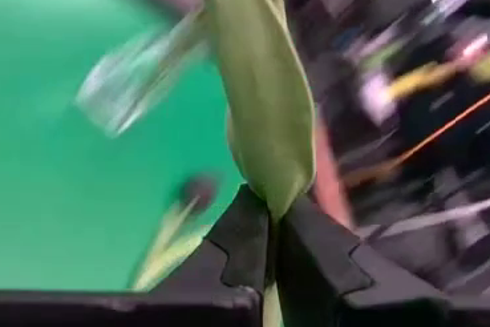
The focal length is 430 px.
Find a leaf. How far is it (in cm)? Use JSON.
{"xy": [268, 96], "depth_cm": 9.8}
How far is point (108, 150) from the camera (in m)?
0.358
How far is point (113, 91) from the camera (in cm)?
37.4
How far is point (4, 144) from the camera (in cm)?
28.4
